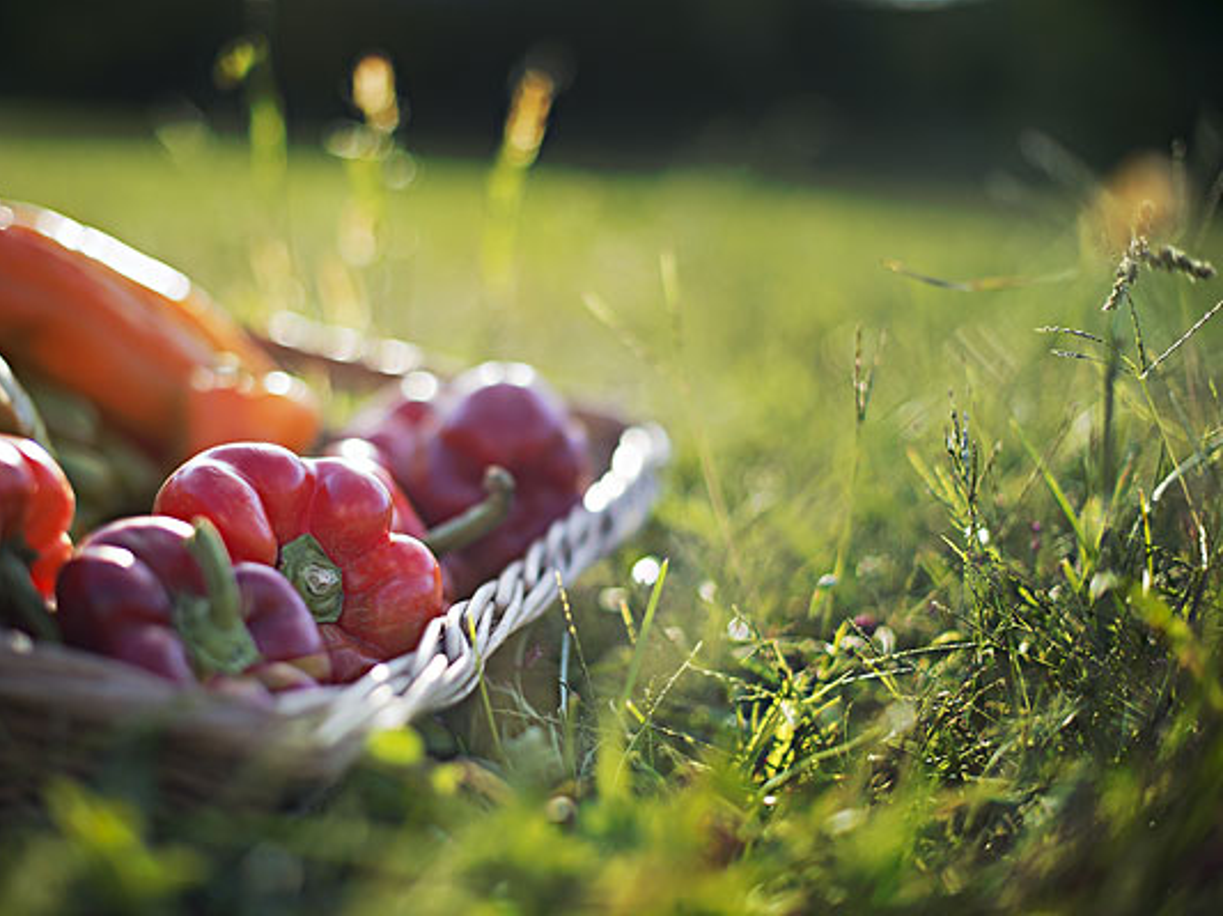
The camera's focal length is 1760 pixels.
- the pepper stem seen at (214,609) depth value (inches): 18
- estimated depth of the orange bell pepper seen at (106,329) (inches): 27
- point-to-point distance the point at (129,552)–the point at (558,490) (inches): 9
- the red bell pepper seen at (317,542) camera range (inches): 21
